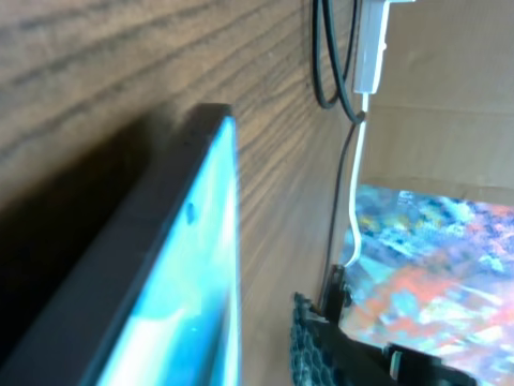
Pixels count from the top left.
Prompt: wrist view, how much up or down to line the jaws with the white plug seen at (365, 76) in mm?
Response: up 16 millimetres

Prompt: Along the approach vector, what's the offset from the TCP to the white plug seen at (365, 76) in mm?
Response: about 362 millimetres

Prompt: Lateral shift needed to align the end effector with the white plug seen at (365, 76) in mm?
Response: right 154 millimetres

